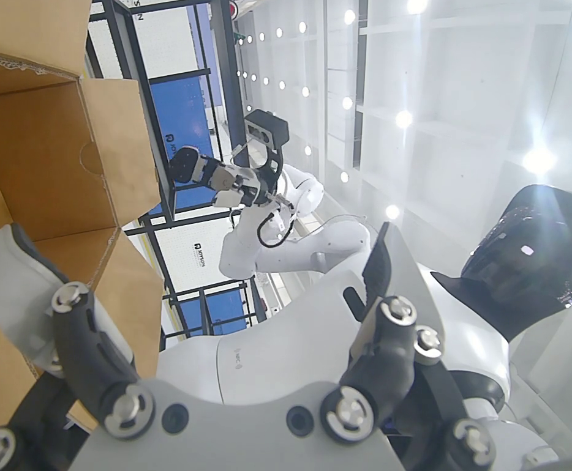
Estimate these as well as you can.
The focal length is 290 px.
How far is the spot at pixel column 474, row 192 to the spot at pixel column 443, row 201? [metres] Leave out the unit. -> 0.550
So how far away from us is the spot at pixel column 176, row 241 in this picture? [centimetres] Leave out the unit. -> 341.8
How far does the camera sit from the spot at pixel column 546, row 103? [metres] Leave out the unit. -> 4.001
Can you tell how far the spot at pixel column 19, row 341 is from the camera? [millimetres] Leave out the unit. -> 75
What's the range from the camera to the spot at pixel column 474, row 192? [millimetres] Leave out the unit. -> 4746
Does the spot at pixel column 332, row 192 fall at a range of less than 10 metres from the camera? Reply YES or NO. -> YES.
